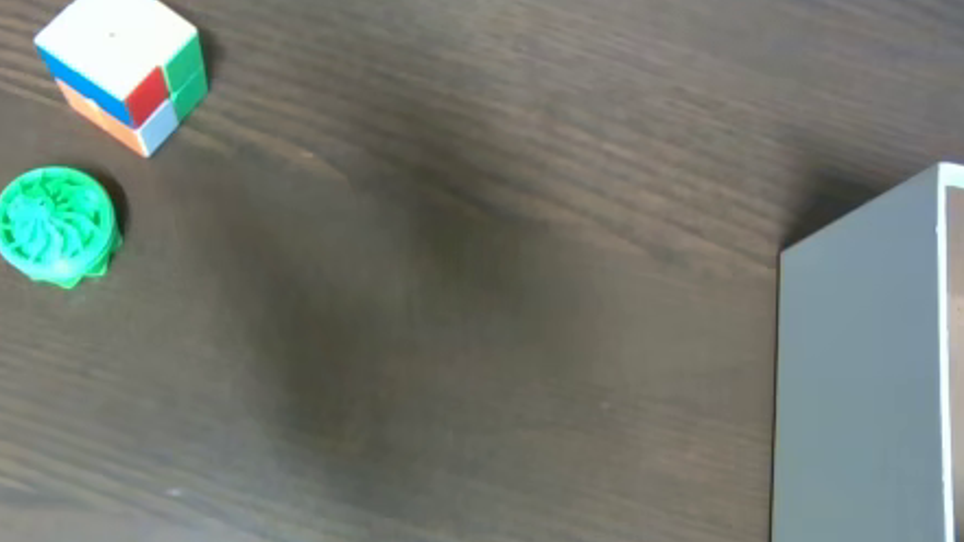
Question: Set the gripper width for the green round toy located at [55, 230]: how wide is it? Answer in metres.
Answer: Approximately 0.055 m.

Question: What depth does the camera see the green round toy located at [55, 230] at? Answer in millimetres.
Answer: Approximately 312 mm.

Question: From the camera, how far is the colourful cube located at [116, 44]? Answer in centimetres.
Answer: Approximately 30.7 cm.

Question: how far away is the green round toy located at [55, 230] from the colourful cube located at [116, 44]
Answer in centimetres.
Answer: Approximately 8.5 cm.

